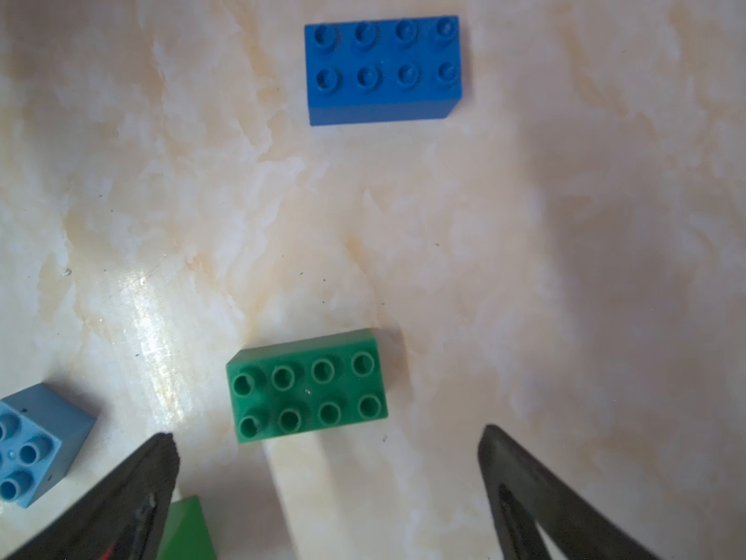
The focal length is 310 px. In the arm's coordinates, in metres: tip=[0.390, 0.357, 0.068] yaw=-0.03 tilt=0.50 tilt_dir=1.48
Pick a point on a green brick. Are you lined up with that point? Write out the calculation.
Green brick: pixel (306, 385)
Spot straight below the gripper: (327, 408)
Gap right in the image ≈ -0.008 m
Gap up in the image ≈ 0.008 m
Image right, in the arm's axes = (cos(yaw), sin(yaw)) = (cos(-0.03), sin(-0.03)) = (1.000, -0.030)
Image up, in the arm's axes = (-sin(yaw), cos(yaw)) = (0.030, 1.000)
Move = gap right × image right + gap up × image up = -0.008 × (1.000, -0.030) + 0.008 × (0.030, 1.000) = (-0.008, 0.008) m
Goal = tip + move = (0.390, 0.357) + (-0.008, 0.008) = (0.382, 0.365) m
Length of the move = √((-0.008)² + 0.008²) = 0.011 m
Lined up (within 0.02 m)? 0.011 < 0.02, so yes
